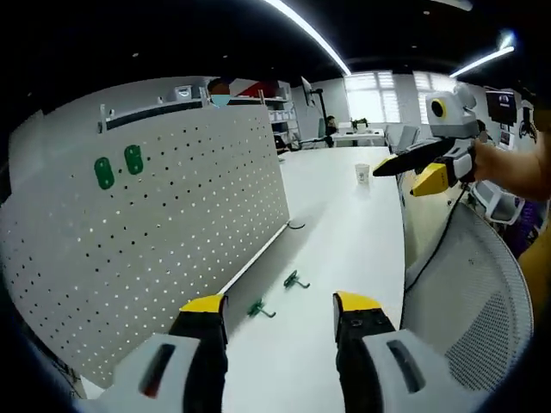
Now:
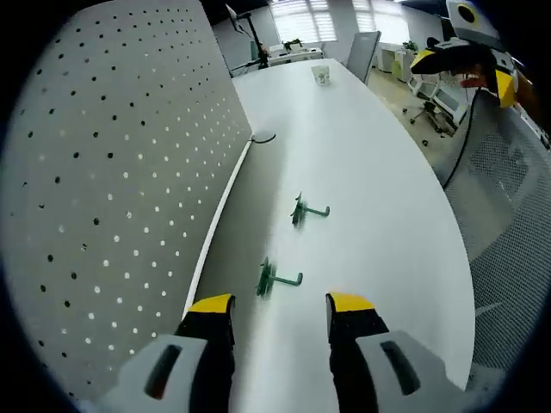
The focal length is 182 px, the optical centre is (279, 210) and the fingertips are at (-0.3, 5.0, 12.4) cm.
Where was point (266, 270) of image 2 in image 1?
[258, 303]
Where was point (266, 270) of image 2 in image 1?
[258, 303]
